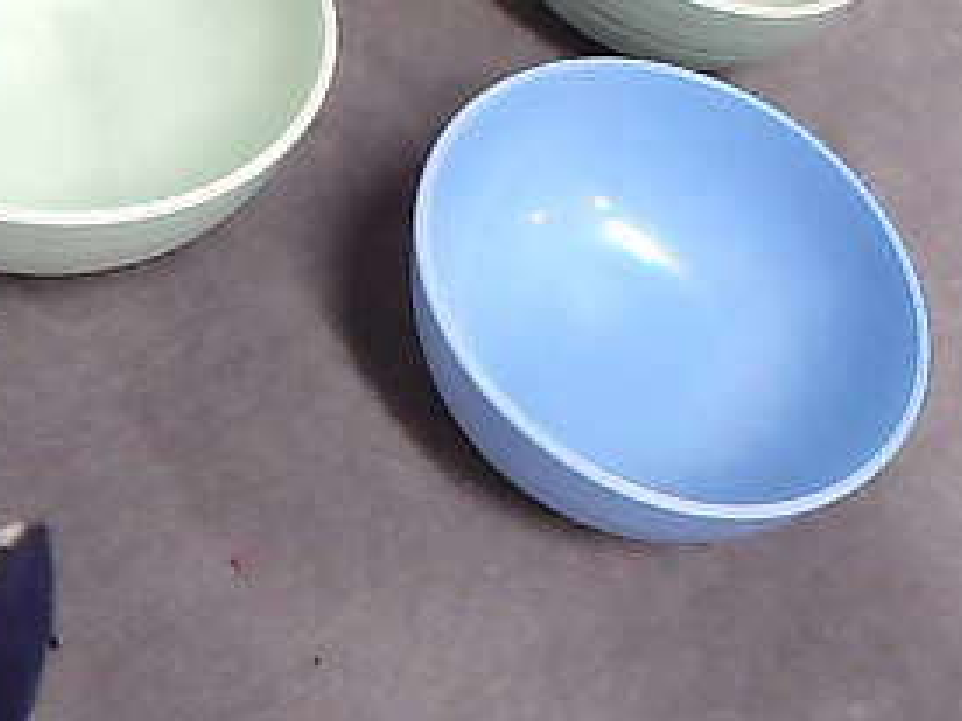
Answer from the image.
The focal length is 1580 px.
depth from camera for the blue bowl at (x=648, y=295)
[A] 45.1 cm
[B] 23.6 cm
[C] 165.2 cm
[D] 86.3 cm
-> A
